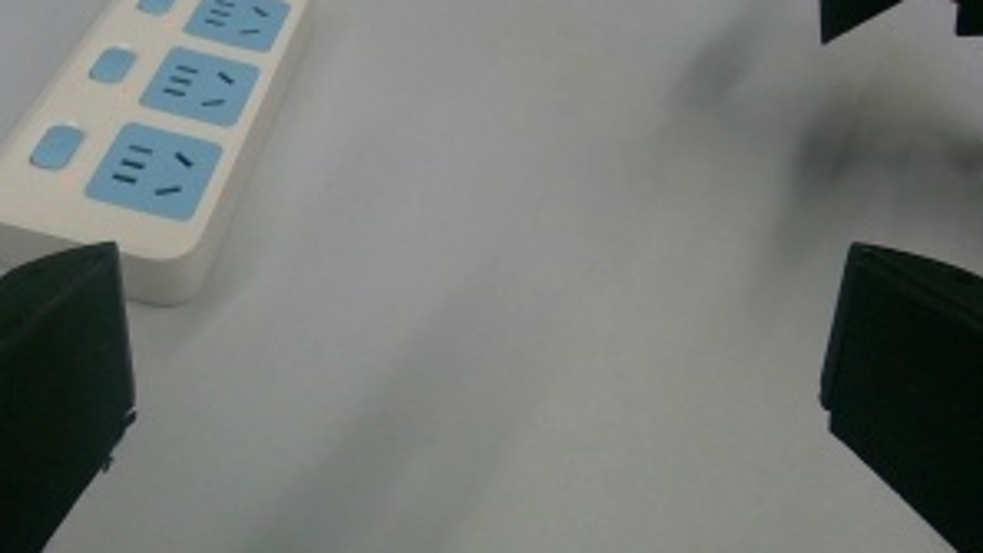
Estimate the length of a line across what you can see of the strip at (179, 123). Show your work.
Physical size: about 7.4 cm
Edge pixels: (56, 72), (252, 154)
Apparent size = sqrt((252 - 56)^2 + (154 - 72)^2) = 212 px
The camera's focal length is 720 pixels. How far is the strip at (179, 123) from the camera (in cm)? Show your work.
Depth = focal length * physical size / apparent size = 720 * 7.4 / 212 = 25.1 cm
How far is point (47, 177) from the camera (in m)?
0.22
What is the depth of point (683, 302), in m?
0.28
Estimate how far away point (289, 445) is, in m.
0.22
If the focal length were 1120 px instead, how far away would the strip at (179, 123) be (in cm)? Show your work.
Depth = focal length * physical size / apparent size = 1120 * 7.4 / 212 = 39.1 cm
